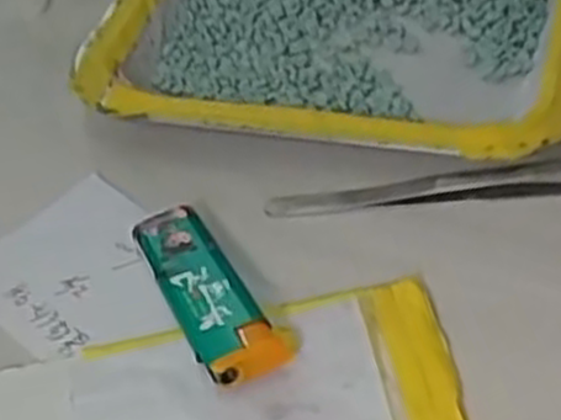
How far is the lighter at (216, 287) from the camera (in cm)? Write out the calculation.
Edges: (145, 218), (266, 373)
Physical size ≈ 6.1 cm
Size in the image = √((266 − 145)² + (373 − 218)²) = 197 px
Focal length ≈ 970 px
Distance from the camera = focal length × physical size / size in the image = 970 × 6.1 / 197 = 30.0 cm
